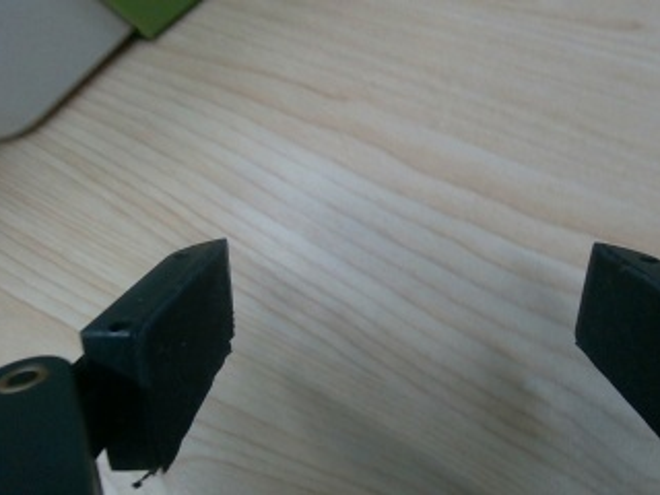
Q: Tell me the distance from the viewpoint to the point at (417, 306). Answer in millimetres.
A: 127 mm
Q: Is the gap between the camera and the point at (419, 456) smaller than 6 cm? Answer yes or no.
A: No
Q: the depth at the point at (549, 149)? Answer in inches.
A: 5.9 in
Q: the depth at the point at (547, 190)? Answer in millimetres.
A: 142 mm
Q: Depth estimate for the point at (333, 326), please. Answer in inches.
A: 5.0 in
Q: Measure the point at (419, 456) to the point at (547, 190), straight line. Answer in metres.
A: 0.092 m
